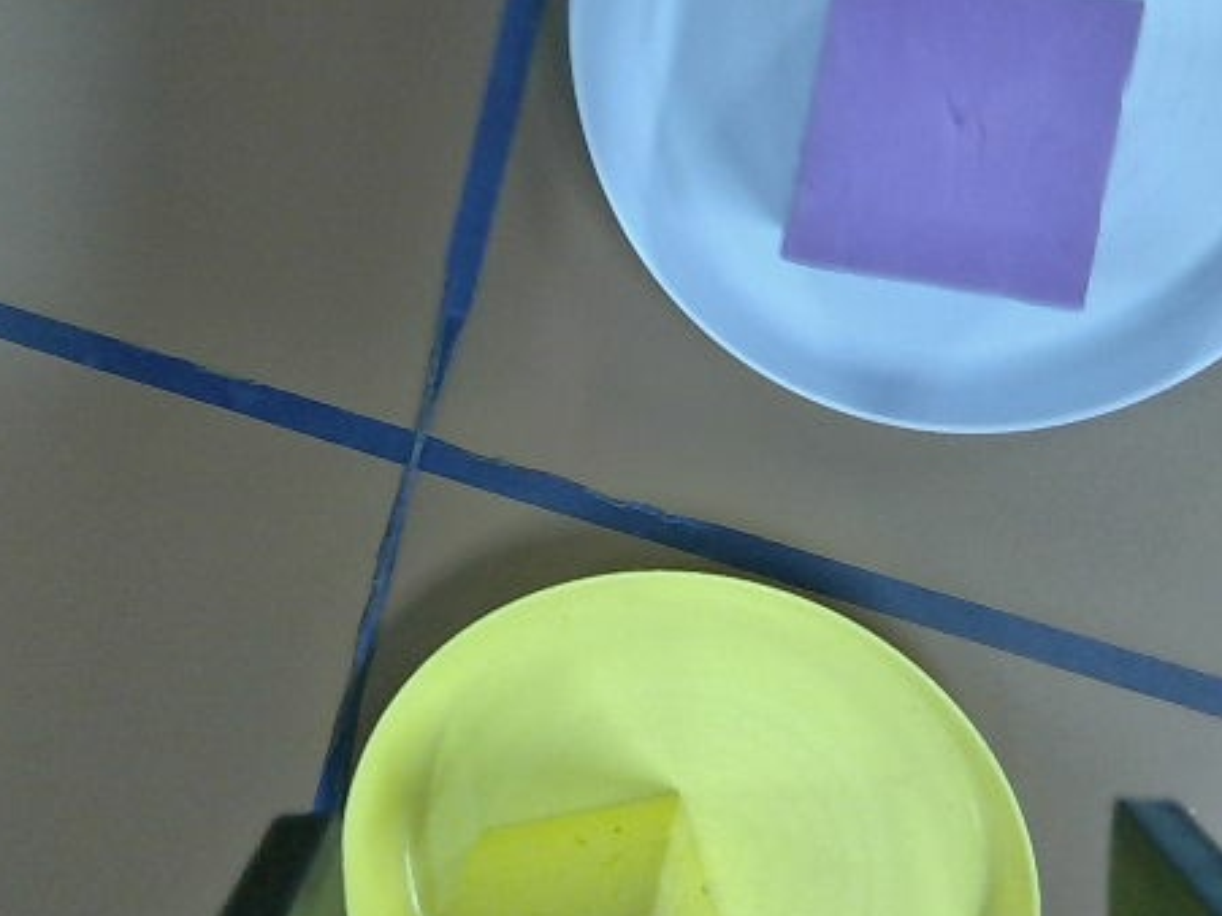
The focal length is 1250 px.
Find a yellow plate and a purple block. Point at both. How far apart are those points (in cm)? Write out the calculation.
Yellow plate: at (838, 738), depth ≈ 33.9 cm
Purple block: at (965, 126), depth ≈ 28.4 cm
Offset in the image plane ≈ 15.6 cm
Depth offset = 33.9 - 28.4 = 5.5 cm
Total distance = sqrt(offset in the image plane^2 + depth offset^2) = sqrt(15.6^2 + 5.5^2) = 16.5 cm
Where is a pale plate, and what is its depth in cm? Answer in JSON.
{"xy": [697, 60], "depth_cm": 31.1}
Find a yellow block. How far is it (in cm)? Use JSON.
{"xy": [564, 914], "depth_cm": 31.3}
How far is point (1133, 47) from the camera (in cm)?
27.9
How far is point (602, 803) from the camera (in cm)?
35.4
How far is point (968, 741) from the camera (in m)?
0.328
